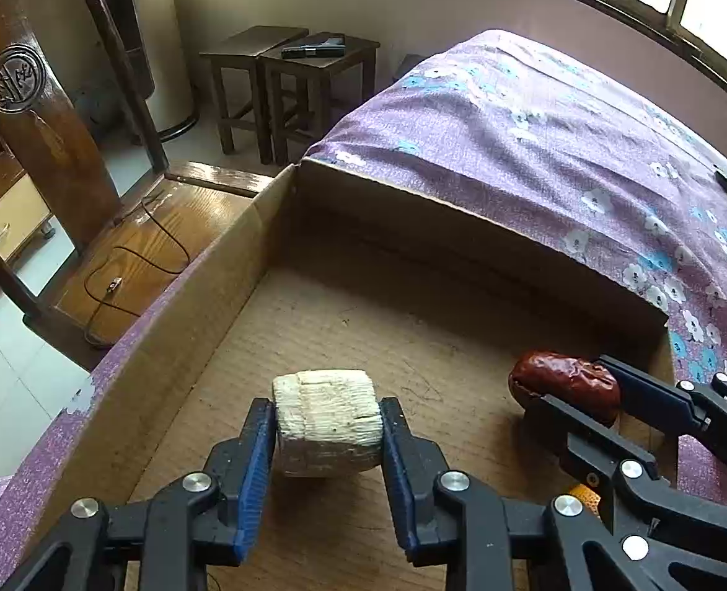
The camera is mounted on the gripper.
### does pixel (396, 231) exceed 10 centimetres in distance from the camera
yes

### Pixel (118, 399) or pixel (542, 549), which one's closer?
pixel (542, 549)

### Pixel (332, 209) to pixel (396, 231), how far? (Unit: cm) Write numbers in words.
three centimetres

### At what distance from the camera does pixel (393, 288) appear? (Unit: cm) Write numbers in words.
eighteen centimetres

### Which is nearer to us in this shot, pixel (70, 406) or pixel (449, 28)?
pixel (70, 406)

### How far is pixel (332, 209) from where the picture was taken? (Unit: cm) Write numbers in words.
eighteen centimetres

### Using depth, how far is pixel (393, 288) from pixel (118, 399)? (Unit: cm) Write numbers in words.
twelve centimetres

### Compute the norm of the vector from pixel (542, 549) to pixel (70, 406). (Unit: cm) Write numbers in words.
nineteen centimetres

